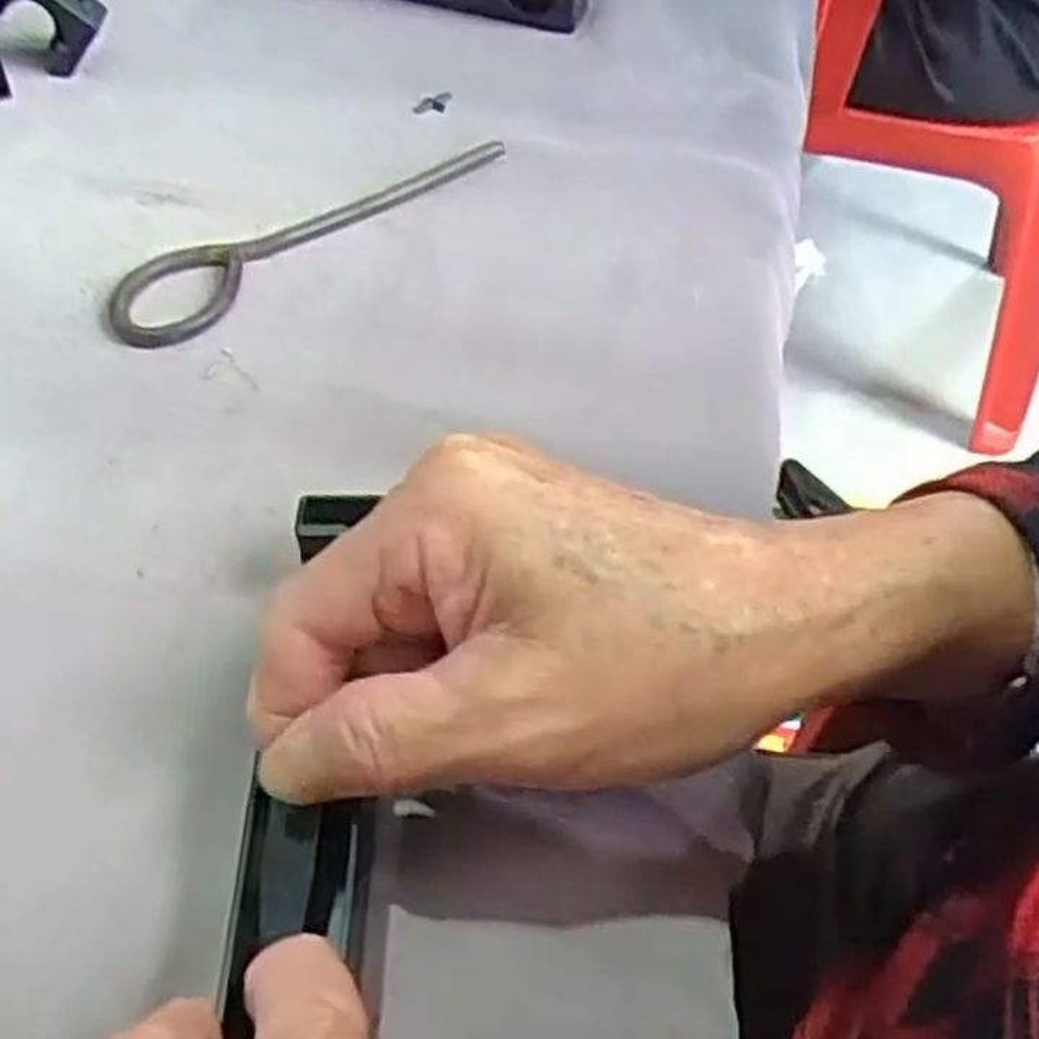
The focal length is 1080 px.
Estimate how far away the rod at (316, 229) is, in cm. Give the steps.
Edge pixels: (111, 332), (495, 140)
Actual span ≈ 16.4 cm
Span in pixels = √((495 - 111)² + (332 - 140)²) = 429 px
Distance = focal length · actual span / span in pixels = 1080 · 16.4 / 429 = 41.3 cm
